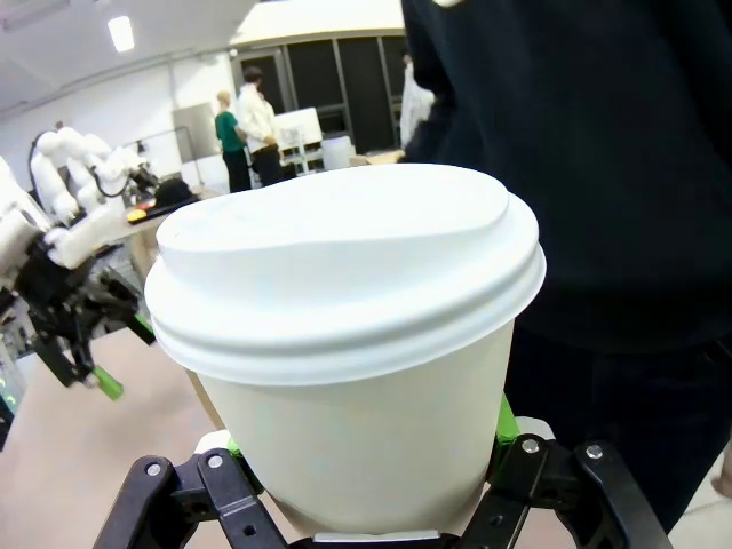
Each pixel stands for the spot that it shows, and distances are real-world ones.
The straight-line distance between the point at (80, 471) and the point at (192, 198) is 168 cm.
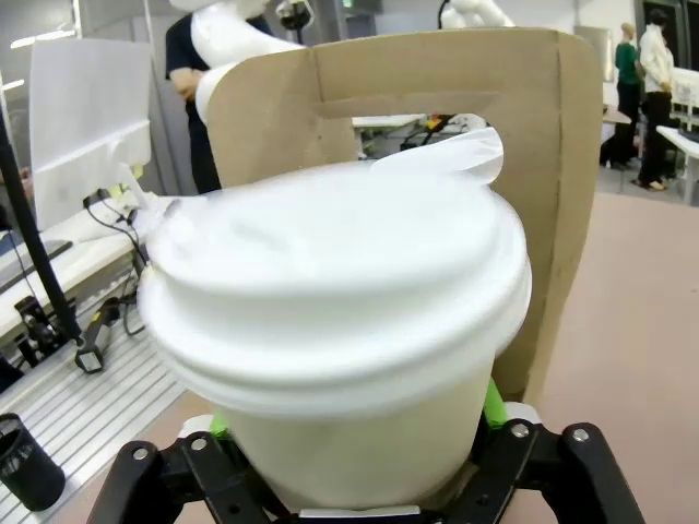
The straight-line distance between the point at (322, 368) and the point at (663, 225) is 62 cm.
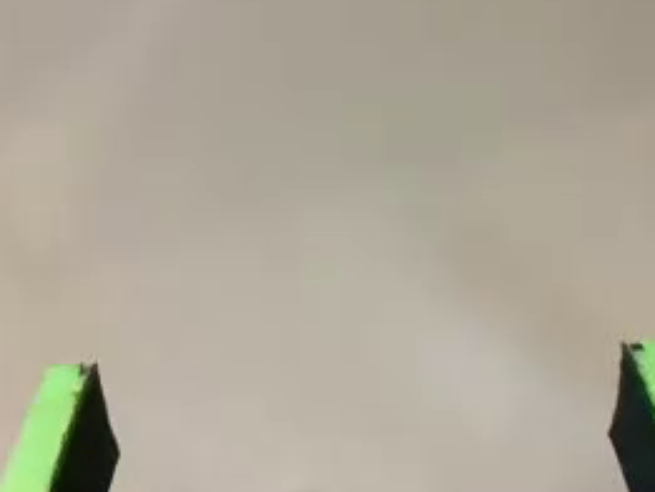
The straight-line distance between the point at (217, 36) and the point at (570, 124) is 16 cm.
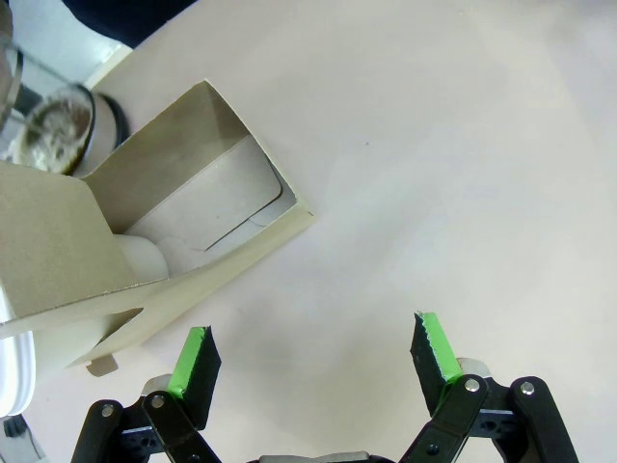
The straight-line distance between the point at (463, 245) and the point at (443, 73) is 13 cm.
